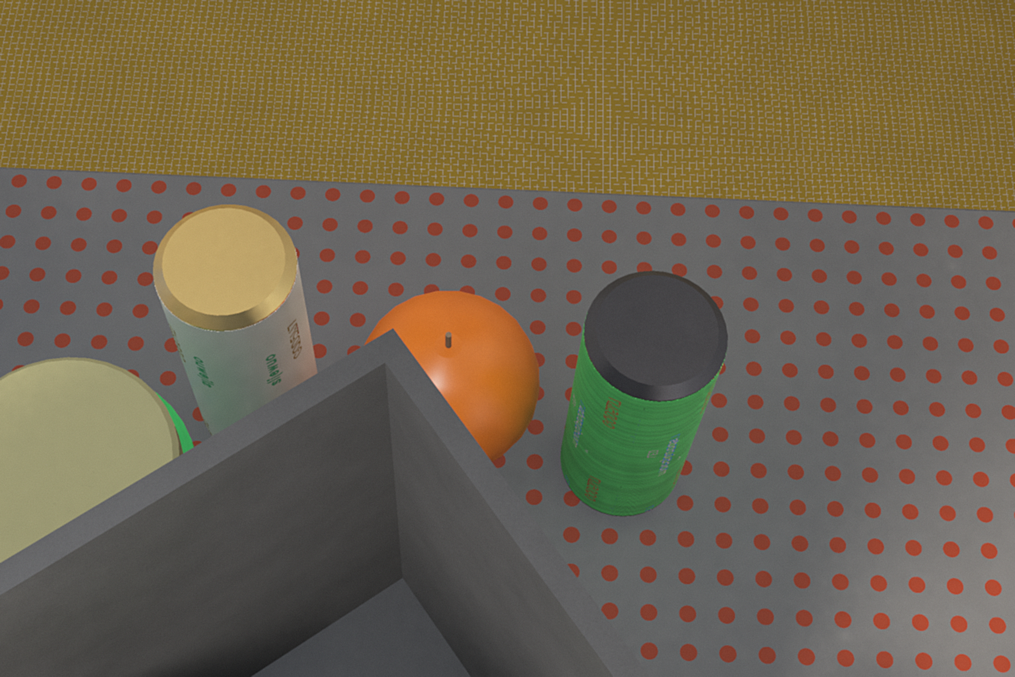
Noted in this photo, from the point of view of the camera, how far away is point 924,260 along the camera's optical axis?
73.2 centimetres

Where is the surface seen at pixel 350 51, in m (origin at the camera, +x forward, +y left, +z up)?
(1.878, 0.191, 0.351)

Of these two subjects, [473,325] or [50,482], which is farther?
[473,325]

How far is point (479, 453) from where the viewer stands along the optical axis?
445mm

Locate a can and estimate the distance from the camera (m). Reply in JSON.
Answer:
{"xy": [640, 390], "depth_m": 0.552}

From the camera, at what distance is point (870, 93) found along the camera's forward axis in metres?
1.88

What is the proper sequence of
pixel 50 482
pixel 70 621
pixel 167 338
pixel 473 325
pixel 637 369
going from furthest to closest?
pixel 167 338
pixel 473 325
pixel 637 369
pixel 50 482
pixel 70 621

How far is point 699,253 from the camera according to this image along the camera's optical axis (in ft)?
2.39

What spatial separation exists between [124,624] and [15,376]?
9.9 cm

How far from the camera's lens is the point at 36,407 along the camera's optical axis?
0.53m

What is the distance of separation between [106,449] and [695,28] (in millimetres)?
1498

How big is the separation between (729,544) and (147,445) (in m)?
0.27

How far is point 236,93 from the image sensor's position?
184.5 centimetres

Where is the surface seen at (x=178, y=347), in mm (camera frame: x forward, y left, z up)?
(598, 128, -4)

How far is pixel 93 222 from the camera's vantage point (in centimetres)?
72.4

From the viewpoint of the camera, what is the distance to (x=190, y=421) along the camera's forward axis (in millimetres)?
682

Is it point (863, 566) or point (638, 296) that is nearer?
point (638, 296)

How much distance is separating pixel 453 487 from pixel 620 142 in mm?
1405
